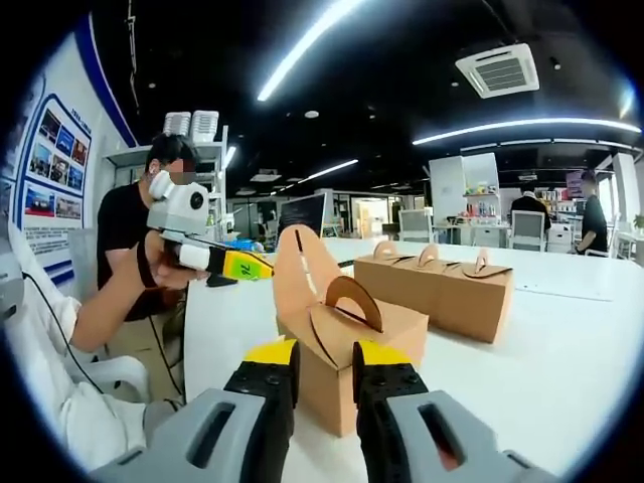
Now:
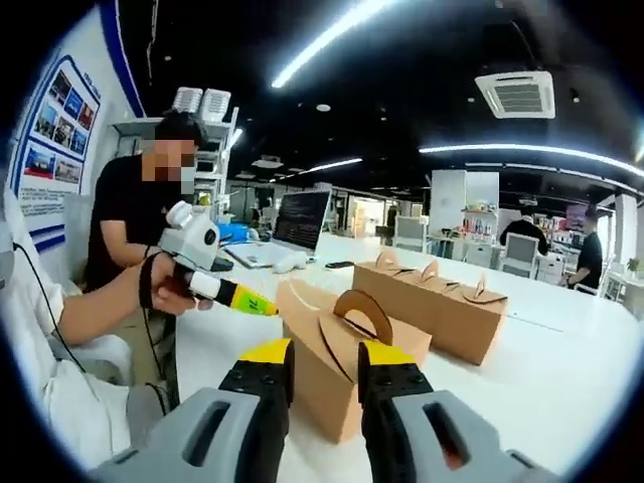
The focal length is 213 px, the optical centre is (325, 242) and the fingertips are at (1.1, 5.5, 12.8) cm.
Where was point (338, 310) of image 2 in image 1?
[329, 300]
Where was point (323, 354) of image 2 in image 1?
[316, 349]
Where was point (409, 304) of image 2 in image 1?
[409, 289]
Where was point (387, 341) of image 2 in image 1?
[377, 327]
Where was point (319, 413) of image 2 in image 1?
[319, 404]
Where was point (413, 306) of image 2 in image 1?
[414, 291]
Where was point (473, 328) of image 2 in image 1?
[478, 305]
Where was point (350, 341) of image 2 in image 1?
[342, 331]
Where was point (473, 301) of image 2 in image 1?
[474, 276]
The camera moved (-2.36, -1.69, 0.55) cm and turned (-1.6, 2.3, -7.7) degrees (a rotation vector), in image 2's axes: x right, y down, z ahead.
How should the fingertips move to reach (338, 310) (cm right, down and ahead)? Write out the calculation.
Match in image 1: (329, 300)
Lens distortion: small
Without the rotation = (329, 300) rotated by (1.6, -2.3, 7.7) degrees = (313, 293)
Disparity in x = 313 - 338 = -25 px
Pixels from centre = 313 - 325 = -12 px
Depth = (focal length * move right - pixels from centre * move ahead) / disparity = (213 * (-2.36) - (-12) * 0.55) / (-25) = (-502.68 - (-6.6)) / (-25) = -496.08 / (-25) = 19.8 cm
Right of the camera ~ 1.2 cm
Down from the camera ~ 6.5 cm
From the fingertips = (right, down, depth) - fingertips = (1.2, 6.5, 19.8) - (1.1, 5.5, 12.8) = (0.1, 1.0, 7.0) cm
Is that point where the fingertips would close? no
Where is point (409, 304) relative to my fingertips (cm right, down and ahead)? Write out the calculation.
Match in image 1: (409, 289)
Lens distortion: small
Without the rotation = (409, 289) rotated by (1.6, -2.3, 7.7) degrees = (392, 292)
Disparity in x = 392 - 409 = -17 px
Pixels from centre = 392 - 325 = 67 px
Depth = (focal length * move right - pixels from centre * move ahead) / disparity = (213 * (-2.36) - 67 * 0.55) / (-17) = (-502.68 - 36.85) / (-17) = -539.53 / (-17) = 31.7 cm
Right of the camera ~ 13.6 cm
Down from the camera ~ 10.1 cm
From the fingertips = (right, down, depth) - fingertips = (13.6, 10.1, 31.7) - (1.1, 5.5, 12.8) = (12.5, 4.6, 18.9) cm
Is that point where the fingertips would close? no
